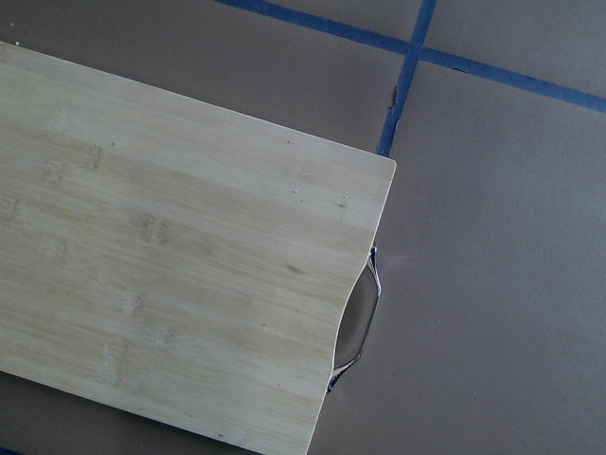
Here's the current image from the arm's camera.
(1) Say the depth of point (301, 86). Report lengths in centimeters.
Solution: Looks like 33.8 cm.
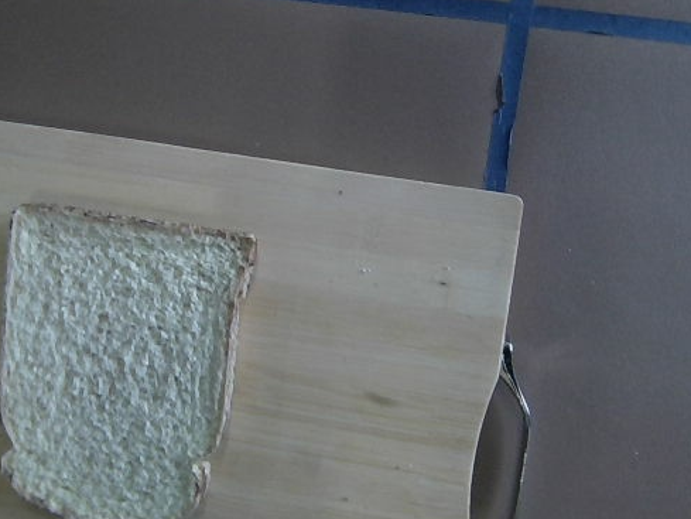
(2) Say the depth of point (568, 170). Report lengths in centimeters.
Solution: Looks like 31.0 cm.
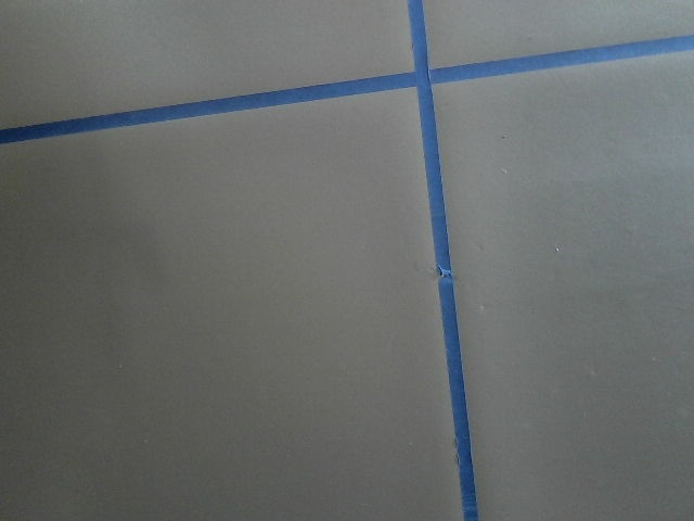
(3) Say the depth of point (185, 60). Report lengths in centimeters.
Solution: Looks like 34.6 cm.
